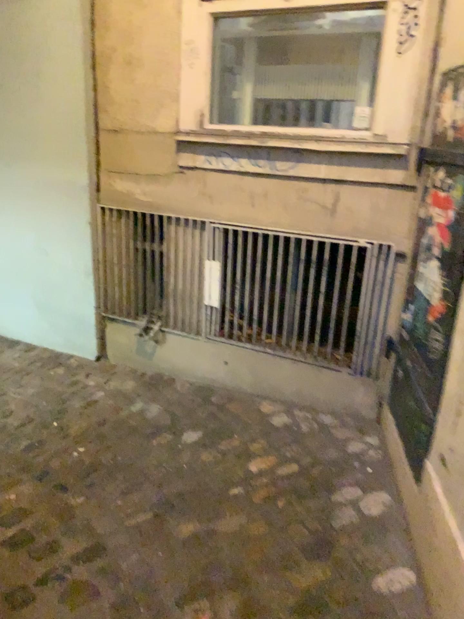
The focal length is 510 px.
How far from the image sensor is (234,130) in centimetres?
226

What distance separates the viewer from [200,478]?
6.44 feet

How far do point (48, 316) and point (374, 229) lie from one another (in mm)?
2031

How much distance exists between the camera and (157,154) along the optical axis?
8.10 feet

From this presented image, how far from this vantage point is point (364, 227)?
2088mm

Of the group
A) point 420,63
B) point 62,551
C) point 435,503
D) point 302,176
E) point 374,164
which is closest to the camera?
point 435,503

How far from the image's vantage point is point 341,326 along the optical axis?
2.32 m

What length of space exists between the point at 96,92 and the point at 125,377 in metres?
1.47

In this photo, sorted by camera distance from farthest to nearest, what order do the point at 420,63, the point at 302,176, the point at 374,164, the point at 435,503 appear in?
1. the point at 302,176
2. the point at 374,164
3. the point at 420,63
4. the point at 435,503

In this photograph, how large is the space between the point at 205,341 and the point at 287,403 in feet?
1.72

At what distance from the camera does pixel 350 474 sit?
1950mm

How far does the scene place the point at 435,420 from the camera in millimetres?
1421

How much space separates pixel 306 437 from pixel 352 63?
61.5 inches

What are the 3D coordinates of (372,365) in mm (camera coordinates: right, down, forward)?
(609, 269, 2217)

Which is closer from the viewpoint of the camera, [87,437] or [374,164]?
[374,164]

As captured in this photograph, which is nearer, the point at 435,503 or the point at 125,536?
the point at 435,503

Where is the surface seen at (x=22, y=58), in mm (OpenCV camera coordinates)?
(-1099, -1285, 2701)

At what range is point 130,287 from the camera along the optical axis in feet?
9.22

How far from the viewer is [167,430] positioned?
2.28 meters

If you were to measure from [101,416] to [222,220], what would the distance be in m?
1.08

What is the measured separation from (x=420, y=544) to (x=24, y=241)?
2.63 meters

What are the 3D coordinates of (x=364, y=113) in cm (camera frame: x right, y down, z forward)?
(52, -74, 201)

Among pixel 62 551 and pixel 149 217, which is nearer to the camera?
pixel 62 551
